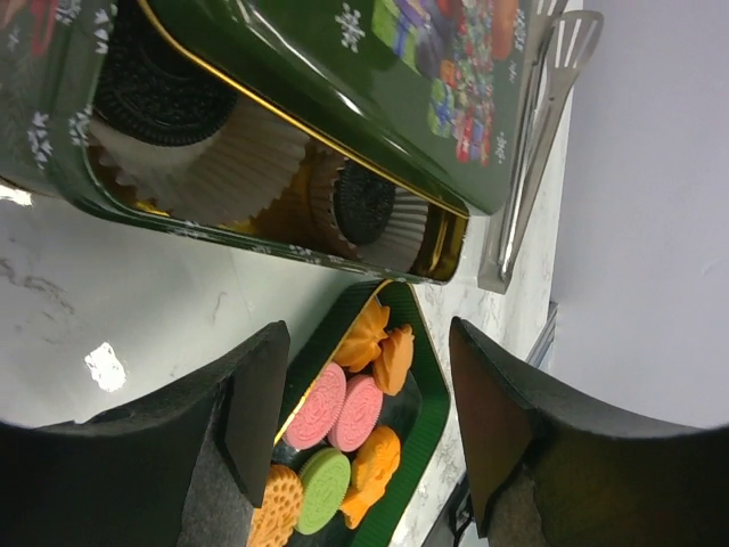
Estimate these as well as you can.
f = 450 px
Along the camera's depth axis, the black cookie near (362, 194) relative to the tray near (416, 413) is closer.
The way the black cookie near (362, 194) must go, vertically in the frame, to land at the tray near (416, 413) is down.
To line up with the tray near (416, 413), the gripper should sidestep right.
